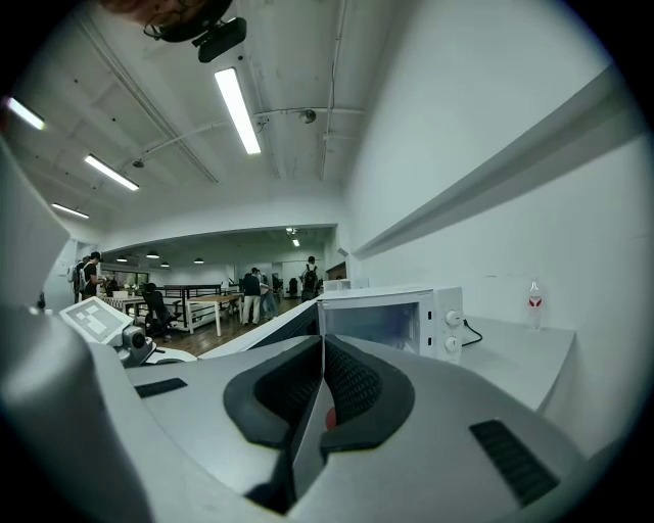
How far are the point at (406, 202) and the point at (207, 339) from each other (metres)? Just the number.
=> 3.551
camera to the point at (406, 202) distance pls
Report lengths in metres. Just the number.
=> 1.085
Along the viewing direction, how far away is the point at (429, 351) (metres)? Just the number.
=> 0.358
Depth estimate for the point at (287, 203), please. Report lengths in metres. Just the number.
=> 2.979
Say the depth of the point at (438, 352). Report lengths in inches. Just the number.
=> 13.2
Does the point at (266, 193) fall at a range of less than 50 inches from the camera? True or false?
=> false
